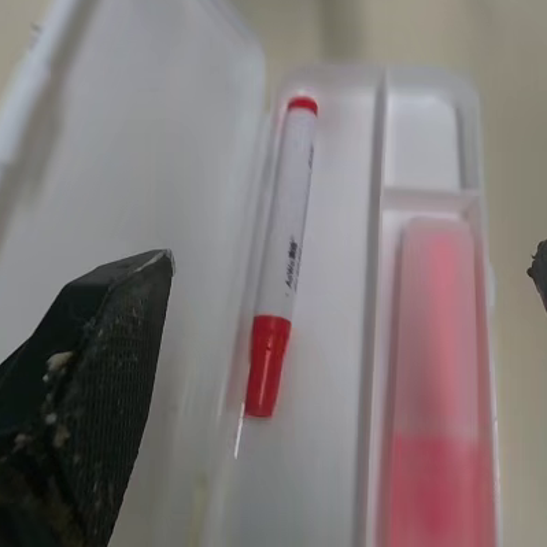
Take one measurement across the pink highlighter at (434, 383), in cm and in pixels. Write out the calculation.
Physical size ≈ 3.1 cm
Opposite edges: (394, 383), (488, 383)
Size in the image = 488 − 394 = 94 px
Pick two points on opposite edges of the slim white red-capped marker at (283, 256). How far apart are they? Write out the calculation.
Physical size ≈ 1.4 cm
Opposite edges: (263, 254), (301, 259)
Size in the image = √((301 − 263)² + (259 − 254)²) = 38 px
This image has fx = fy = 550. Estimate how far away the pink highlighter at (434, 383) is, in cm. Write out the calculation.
Depth = focal length × physical size ÷ size in the image = 550 × 3.1 ÷ 94 = 18.1 cm
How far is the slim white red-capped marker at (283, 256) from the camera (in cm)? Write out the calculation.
Depth = focal length × physical size ÷ size in the image = 550 × 1.4 ÷ 38 = 20.3 cm
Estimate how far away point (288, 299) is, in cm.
19.2
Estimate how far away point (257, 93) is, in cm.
22.9
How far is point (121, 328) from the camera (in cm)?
7.6
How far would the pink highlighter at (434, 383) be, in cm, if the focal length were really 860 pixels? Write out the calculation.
Depth = focal length × physical size ÷ size in the image = 860 × 3.1 ÷ 94 = 28.4 cm
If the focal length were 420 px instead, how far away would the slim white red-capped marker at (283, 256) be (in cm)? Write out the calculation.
Depth = focal length × physical size ÷ size in the image = 420 × 1.4 ÷ 38 = 15.5 cm
